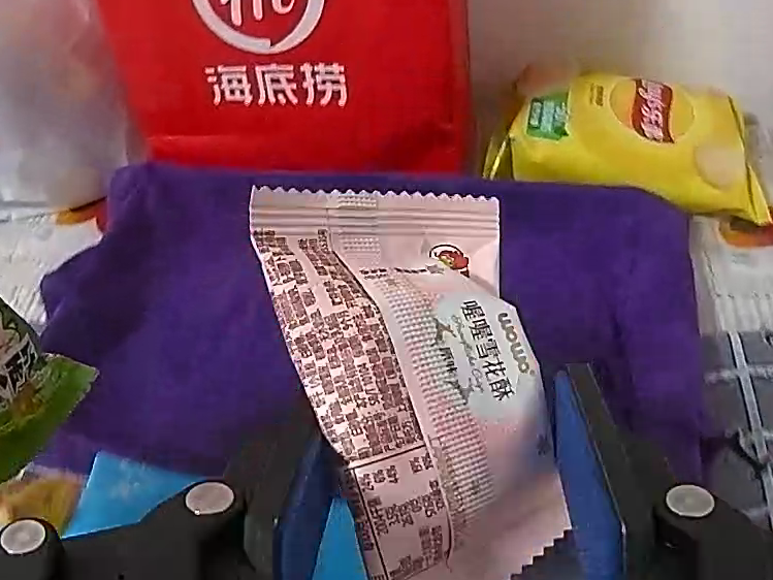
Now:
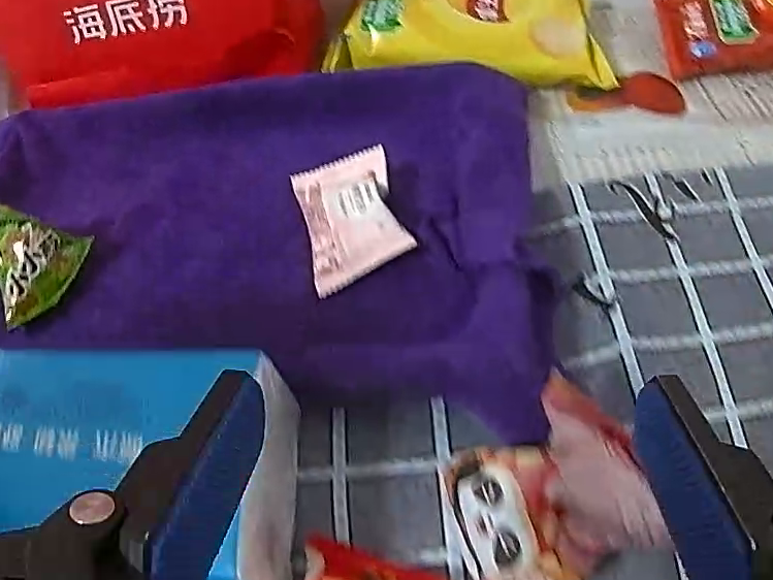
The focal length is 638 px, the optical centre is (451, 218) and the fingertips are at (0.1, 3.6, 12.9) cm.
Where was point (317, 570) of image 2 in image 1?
out of view
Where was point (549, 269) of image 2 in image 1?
[704, 419]
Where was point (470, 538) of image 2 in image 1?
out of view
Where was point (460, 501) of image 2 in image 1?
out of view
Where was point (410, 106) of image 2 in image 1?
[575, 227]
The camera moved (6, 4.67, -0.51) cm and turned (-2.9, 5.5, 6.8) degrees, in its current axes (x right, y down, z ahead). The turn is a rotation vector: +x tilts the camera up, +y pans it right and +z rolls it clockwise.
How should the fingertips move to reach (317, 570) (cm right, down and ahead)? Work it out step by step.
In image 1: out of view, so can't triangulate
Depth by eye ≈ 19.8 cm
Right of the camera ≈ -4.8 cm
Down from the camera ≈ 12.5 cm
From the fingertips = (right, down, depth) − fingertips = (-4.8, 12.5, 19.8) − (0.1, 3.6, 12.9) = (-4.9, 8.9, 6.9) cm
If I closed now, would that point be between the fingertips? no
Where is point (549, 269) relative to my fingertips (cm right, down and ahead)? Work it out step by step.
In image 1: (704, 419)
Lens distortion: too large to triangulate
Depth by eye ≈ 26.4 cm
Right of the camera = (x − centre x) × depth ÷ focal length = (549 − 451) × 26.4 ÷ 638 = 4.1 cm
Down from the camera = (y − centre y) × depth ÷ focal length = (269 − 218) × 26.4 ÷ 638 = 2.1 cm
From the fingertips = (right, down, depth) − fingertips = (4.1, 2.1, 26.4) − (0.1, 3.6, 12.9) = (4.0, -1.5, 13.5) cm
If I closed now, would that point be between the fingertips? no
